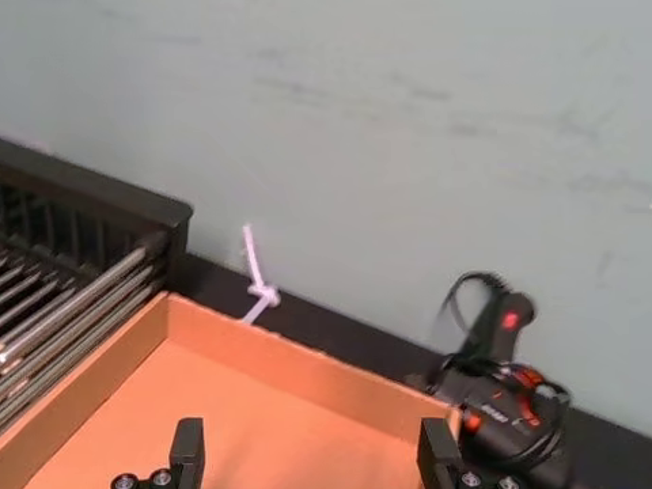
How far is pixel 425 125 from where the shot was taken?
1.152ft

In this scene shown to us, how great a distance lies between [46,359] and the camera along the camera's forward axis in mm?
253

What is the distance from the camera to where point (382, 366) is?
381 mm

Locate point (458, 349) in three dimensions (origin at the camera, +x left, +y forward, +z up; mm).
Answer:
(-101, 413, -81)

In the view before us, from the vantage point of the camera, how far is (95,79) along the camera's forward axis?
434 millimetres

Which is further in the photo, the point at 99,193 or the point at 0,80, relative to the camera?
the point at 0,80

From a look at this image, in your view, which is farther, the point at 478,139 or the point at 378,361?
the point at 378,361

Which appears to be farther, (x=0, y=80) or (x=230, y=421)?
(x=0, y=80)

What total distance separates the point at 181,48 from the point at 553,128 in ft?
0.853

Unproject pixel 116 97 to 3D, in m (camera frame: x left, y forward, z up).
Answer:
(0.171, 0.433, 0.120)

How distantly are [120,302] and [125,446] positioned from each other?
83 mm

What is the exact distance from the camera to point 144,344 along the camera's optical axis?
33.2cm

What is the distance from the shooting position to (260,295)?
41.2 centimetres

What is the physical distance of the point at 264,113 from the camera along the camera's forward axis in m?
0.389

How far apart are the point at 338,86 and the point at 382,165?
60 mm

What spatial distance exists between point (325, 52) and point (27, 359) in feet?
0.835

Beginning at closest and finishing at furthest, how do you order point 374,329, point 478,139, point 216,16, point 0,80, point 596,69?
point 596,69 < point 478,139 < point 216,16 < point 374,329 < point 0,80

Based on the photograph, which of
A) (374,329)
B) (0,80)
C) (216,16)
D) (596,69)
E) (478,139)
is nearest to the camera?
(596,69)

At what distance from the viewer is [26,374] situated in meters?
0.242

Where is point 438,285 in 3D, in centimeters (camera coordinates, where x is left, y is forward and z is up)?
(-8.2, 39.6, -3.1)

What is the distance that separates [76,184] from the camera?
13.80 inches

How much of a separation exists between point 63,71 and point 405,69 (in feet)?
0.954

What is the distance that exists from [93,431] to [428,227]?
251mm
